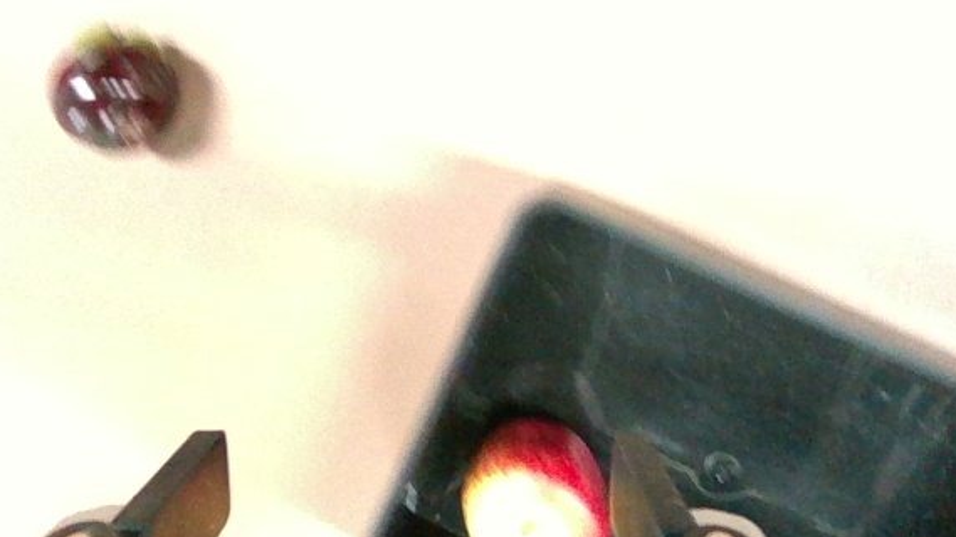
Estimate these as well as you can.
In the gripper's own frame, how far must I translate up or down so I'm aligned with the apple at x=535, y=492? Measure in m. down: 0.078m
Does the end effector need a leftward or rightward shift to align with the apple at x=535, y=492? right
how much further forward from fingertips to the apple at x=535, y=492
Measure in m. approx. 0.137m
